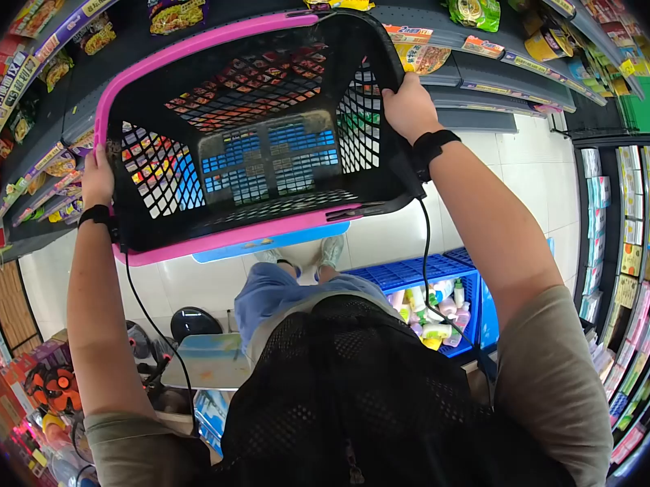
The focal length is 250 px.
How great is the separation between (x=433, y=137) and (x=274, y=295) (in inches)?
21.11

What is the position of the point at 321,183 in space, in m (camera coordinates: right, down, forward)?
(-0.012, -0.187, 0.767)

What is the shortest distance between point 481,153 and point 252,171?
1.679 metres

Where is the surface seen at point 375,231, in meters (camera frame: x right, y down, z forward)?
(0.288, -0.066, 1.397)

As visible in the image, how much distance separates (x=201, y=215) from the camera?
0.655 meters

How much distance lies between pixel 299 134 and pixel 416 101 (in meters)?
0.527

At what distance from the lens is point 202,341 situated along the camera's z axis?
1.003 meters

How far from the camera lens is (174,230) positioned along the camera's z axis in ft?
1.707

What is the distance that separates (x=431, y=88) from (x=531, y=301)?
97.7 cm

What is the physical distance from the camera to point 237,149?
733 mm

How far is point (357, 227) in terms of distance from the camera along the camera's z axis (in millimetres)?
1363

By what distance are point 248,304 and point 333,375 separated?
1.538 ft

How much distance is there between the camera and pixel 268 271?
0.716 metres

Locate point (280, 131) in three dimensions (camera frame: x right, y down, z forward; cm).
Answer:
(-14.3, -35.7, 73.2)

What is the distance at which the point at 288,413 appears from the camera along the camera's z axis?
7.38 inches

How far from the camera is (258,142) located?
0.728 metres

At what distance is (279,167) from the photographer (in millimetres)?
749
